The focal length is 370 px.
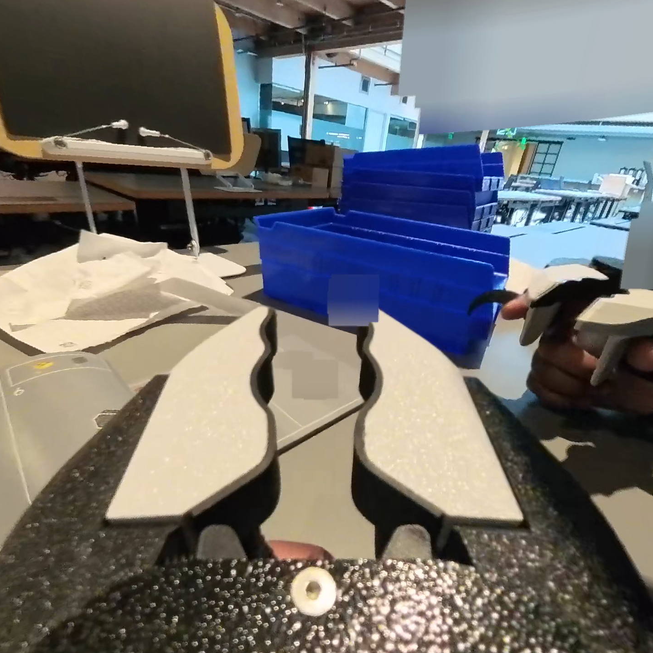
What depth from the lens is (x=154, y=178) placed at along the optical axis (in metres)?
2.036

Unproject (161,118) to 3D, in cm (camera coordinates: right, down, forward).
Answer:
(-23.6, -29.6, 53.4)

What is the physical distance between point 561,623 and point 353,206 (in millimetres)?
822

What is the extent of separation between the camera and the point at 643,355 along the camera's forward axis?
22.8cm

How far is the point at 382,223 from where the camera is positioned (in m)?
0.586

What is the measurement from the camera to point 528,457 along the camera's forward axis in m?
0.072

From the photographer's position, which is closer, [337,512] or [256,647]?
[256,647]

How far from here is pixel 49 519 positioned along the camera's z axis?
0.059 m

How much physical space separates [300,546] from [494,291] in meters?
0.247

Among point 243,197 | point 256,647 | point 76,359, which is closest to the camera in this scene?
point 256,647

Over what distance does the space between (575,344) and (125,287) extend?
0.395 meters

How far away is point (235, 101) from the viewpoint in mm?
601

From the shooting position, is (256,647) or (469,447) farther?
(469,447)

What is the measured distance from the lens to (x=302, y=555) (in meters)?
0.176

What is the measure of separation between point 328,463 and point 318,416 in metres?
0.043

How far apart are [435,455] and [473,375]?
31.7 centimetres

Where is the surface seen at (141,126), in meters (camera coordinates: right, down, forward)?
(-0.258, -0.278, 0.519)

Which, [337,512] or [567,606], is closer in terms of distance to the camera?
[567,606]

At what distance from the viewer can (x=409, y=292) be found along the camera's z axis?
393mm

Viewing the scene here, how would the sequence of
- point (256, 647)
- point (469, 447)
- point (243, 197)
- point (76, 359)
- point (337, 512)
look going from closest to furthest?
point (256, 647), point (469, 447), point (337, 512), point (76, 359), point (243, 197)

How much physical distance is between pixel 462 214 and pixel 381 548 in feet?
2.111

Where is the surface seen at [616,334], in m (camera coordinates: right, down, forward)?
(0.161, 0.005, 0.208)

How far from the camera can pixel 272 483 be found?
0.239 ft
